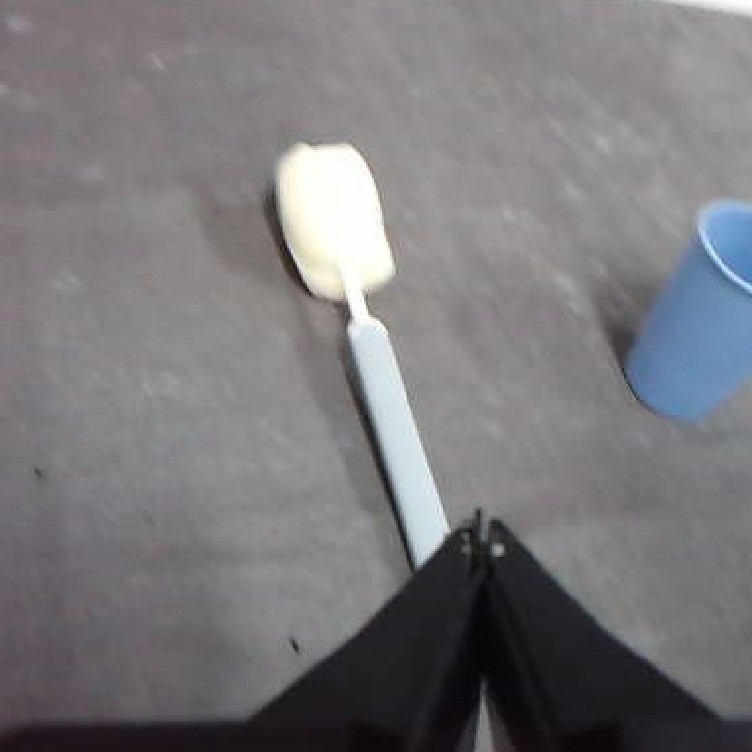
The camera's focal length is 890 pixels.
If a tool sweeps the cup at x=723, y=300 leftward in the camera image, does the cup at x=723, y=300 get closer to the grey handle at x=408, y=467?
yes

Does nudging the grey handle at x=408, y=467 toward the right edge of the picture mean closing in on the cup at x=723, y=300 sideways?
yes

